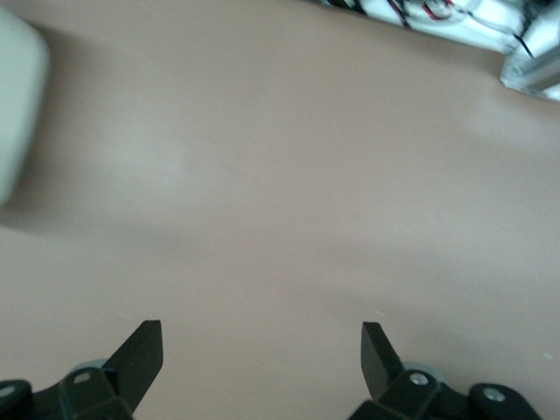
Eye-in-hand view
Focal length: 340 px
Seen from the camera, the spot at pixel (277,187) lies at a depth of 44 cm.
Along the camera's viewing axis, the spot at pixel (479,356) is 44 cm out.
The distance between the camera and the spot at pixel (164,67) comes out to 43 cm.
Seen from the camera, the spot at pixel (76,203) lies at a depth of 44 cm.
